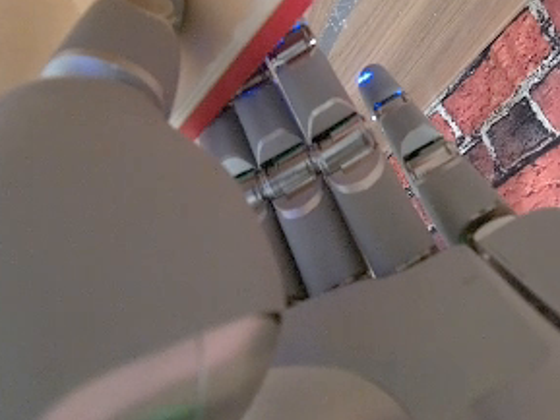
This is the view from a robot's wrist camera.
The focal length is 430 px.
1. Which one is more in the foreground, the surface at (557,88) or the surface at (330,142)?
the surface at (330,142)
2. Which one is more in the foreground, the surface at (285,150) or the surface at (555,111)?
the surface at (285,150)
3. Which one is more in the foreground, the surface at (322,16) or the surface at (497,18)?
the surface at (322,16)
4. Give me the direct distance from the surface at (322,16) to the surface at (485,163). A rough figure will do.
348 mm
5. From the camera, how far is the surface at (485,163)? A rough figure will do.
547 mm
